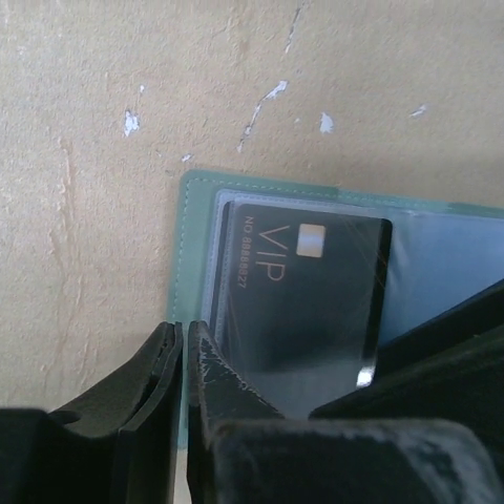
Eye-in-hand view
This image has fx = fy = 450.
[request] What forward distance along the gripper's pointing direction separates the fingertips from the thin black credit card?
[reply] about 2 cm
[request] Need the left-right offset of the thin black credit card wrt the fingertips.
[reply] 4 cm right
